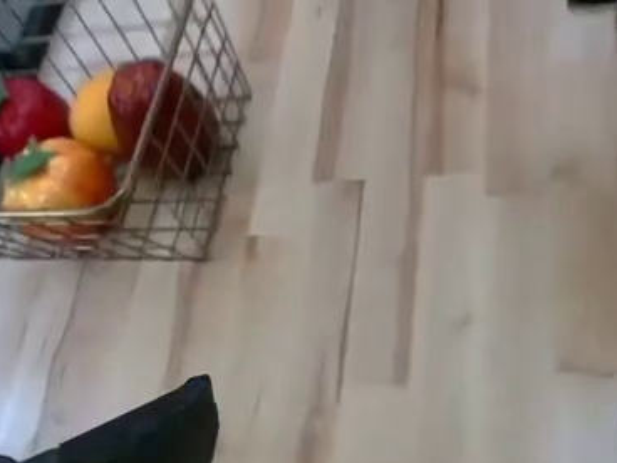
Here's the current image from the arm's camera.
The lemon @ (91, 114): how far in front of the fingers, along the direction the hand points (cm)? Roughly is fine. 34 cm
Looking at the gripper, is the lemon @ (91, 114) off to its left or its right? left
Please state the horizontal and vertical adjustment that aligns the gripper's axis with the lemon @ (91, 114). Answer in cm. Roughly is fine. 23 cm left, 5 cm up
